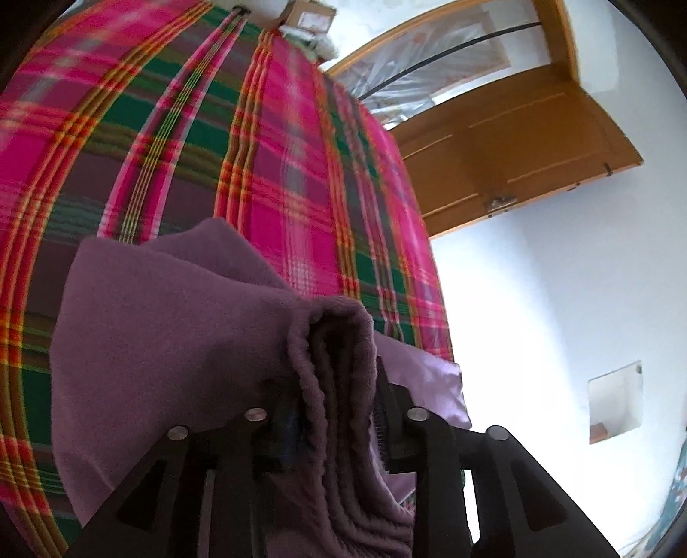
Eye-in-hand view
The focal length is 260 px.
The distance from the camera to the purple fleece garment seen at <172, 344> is 9.7 cm.
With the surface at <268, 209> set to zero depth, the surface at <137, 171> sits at -8.5 cm.
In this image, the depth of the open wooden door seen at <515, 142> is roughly 110.8 cm.
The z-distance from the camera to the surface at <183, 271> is 11.1 cm.
